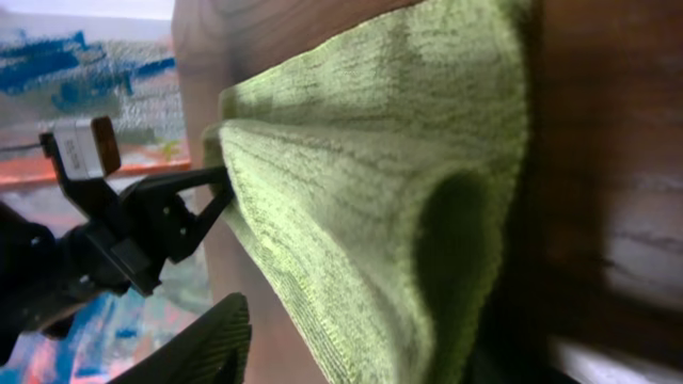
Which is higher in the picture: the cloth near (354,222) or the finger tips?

The cloth near (354,222)

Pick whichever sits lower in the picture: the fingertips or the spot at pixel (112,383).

The spot at pixel (112,383)

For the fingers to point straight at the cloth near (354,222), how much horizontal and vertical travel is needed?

Right 0.4 cm, up 2.9 cm

